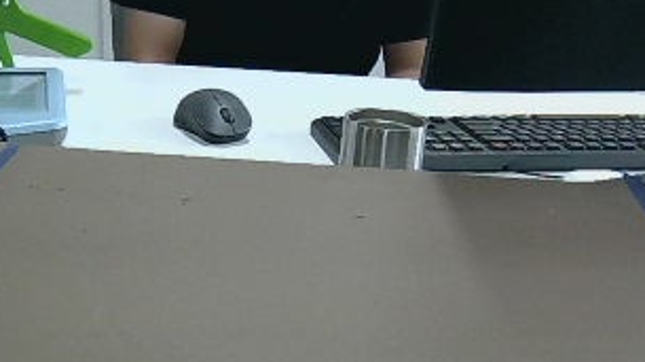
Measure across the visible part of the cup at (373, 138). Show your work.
Real size ≈ 5.4 cm
Edge pixels: (343, 135), (423, 143)
Apparent size = sqrt((423 - 343)^2 + (143 - 135)^2) = 80 px
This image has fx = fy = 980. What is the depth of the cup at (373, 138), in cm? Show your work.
Distance from the camera = focal length * real size / apparent size = 980 * 5.4 / 80 = 66.2 cm
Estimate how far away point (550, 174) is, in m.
0.96
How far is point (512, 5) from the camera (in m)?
0.66
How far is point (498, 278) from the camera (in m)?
0.49
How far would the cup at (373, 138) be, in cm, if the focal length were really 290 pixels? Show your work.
Distance from the camera = focal length * real size / apparent size = 290 * 5.4 / 80 = 19.6 cm
